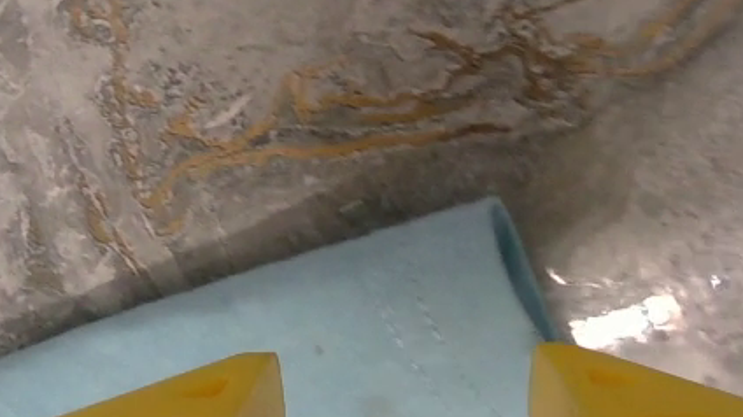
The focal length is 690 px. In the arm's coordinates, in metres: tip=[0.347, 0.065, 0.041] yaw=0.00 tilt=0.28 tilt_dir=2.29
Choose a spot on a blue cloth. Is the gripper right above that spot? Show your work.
Blue cloth: pixel (402, 332)
Where the gripper would land: (430, 299)
Offset right in the picture ≈ -0.005 m
Offset up in the picture ≈ -0.007 m
Picture right, in the arm's axes = (cos(yaw), sin(yaw)) = (cos(0.00), sin(0.00)) = (1.000, 0.000)
Picture up, in the arm's axes = (-sin(yaw), cos(yaw)) = (0.000, 1.000)
Move = offset right × picture right + offset up × picture up = -0.005 × (1.000, 0.000) + (-0.007) × (0.000, 1.000) = (-0.005, -0.007) m
Target = tip + move = (0.347, 0.065) + (-0.005, -0.007) = (0.342, 0.058) m
Length of the move = √((-0.005)² + (-0.007)²) = 0.009 m
Lined up (within 0.02 m)? 0.009 < 0.02, so yes
